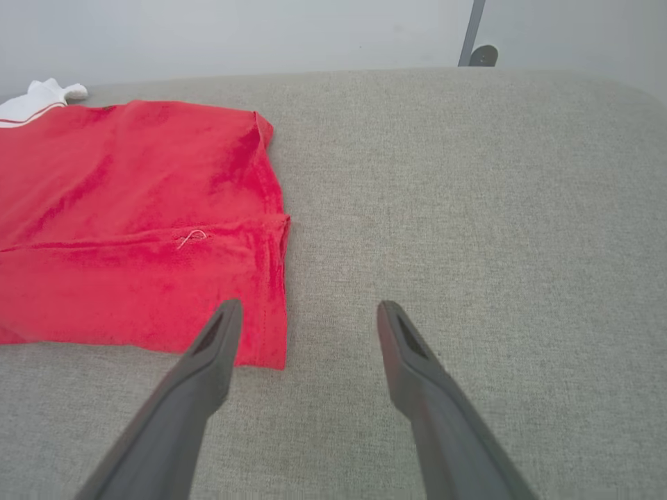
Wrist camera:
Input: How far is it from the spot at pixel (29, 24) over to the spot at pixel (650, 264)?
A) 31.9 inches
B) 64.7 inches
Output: A
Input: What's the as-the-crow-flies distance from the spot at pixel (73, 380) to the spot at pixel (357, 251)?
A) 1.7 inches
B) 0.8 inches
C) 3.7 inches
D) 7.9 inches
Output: D
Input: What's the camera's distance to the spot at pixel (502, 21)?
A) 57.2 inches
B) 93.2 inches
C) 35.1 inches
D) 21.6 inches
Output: D
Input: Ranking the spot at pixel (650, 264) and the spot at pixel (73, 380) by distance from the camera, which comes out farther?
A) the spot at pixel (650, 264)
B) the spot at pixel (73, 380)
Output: A
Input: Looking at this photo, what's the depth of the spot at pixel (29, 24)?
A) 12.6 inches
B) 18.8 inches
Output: B
